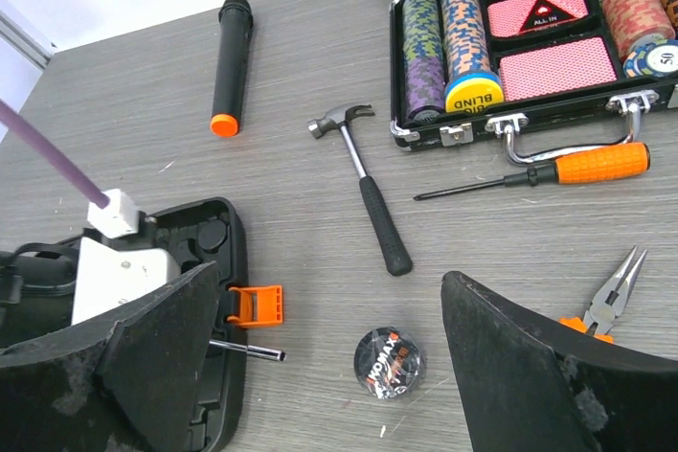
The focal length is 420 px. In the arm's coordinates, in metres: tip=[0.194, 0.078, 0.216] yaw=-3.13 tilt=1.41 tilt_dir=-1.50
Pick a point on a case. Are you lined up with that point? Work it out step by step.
Case: pixel (625, 98)
Where the gripper would land if lowered straight down: (428, 377)
Offset right in the image: about 0.184 m
Offset up in the image: about 0.197 m
Image right, in the arm's axes = (cos(yaw), sin(yaw)) = (cos(-3.13), sin(-3.13)) = (-1.000, -0.012)
Image up, in the arm's axes = (-sin(yaw), cos(yaw)) = (0.012, -1.000)
Move = offset right * image right + offset up * image up = 0.184 * (-1.000, -0.012) + 0.197 * (0.012, -1.000) = (-0.182, -0.199) m
New position = tip + move = (0.194, 0.078) + (-0.182, -0.199) = (0.012, -0.121) m
Distance to move = sqrt((-0.182)^2 + (-0.199)^2) = 0.270 m
Lined up (within 0.02 m)? 0.270 >= 0.02, so no
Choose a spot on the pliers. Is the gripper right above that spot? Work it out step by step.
Pliers: pixel (609, 302)
Where the gripper would land if lowered straight down: (428, 377)
Offset right in the image: about 0.132 m
Offset up in the image: about 0.039 m
Image right, in the arm's axes = (cos(yaw), sin(yaw)) = (cos(-3.13), sin(-3.13)) = (-1.000, -0.012)
Image up, in the arm's axes = (-sin(yaw), cos(yaw)) = (0.012, -1.000)
Move = offset right * image right + offset up * image up = 0.132 * (-1.000, -0.012) + 0.039 * (0.012, -1.000) = (-0.132, -0.041) m
New position = tip + move = (0.194, 0.078) + (-0.132, -0.041) = (0.062, 0.037) m
Distance to move = sqrt((-0.132)^2 + (-0.041)^2) = 0.138 m
Lined up (within 0.02 m)? 0.138 >= 0.02, so no
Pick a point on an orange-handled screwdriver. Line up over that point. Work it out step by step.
Orange-handled screwdriver: pixel (614, 162)
Where the gripper would land if lowered straight down: (428, 377)
Offset right in the image: about 0.164 m
Offset up in the image: about 0.146 m
Image right, in the arm's axes = (cos(yaw), sin(yaw)) = (cos(-3.13), sin(-3.13)) = (-1.000, -0.012)
Image up, in the arm's axes = (-sin(yaw), cos(yaw)) = (0.012, -1.000)
Move = offset right * image right + offset up * image up = 0.164 * (-1.000, -0.012) + 0.146 * (0.012, -1.000) = (-0.162, -0.148) m
New position = tip + move = (0.194, 0.078) + (-0.162, -0.148) = (0.032, -0.070) m
Distance to move = sqrt((-0.162)^2 + (-0.148)^2) = 0.219 m
Lined up already (within 0.02 m)? 0.219 >= 0.02, so no
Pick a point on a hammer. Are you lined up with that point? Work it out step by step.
Hammer: pixel (335, 120)
Where the gripper would land if lowered straight down: (428, 377)
Offset right in the image: about -0.070 m
Offset up in the image: about 0.271 m
Image right, in the arm's axes = (cos(yaw), sin(yaw)) = (cos(-3.13), sin(-3.13)) = (-1.000, -0.012)
Image up, in the arm's axes = (-sin(yaw), cos(yaw)) = (0.012, -1.000)
Move = offset right * image right + offset up * image up = -0.070 * (-1.000, -0.012) + 0.271 * (0.012, -1.000) = (0.073, -0.270) m
New position = tip + move = (0.194, 0.078) + (0.073, -0.270) = (0.267, -0.192) m
Distance to move = sqrt(0.073^2 + (-0.270)^2) = 0.280 m
Lined up (within 0.02 m)? 0.280 >= 0.02, so no
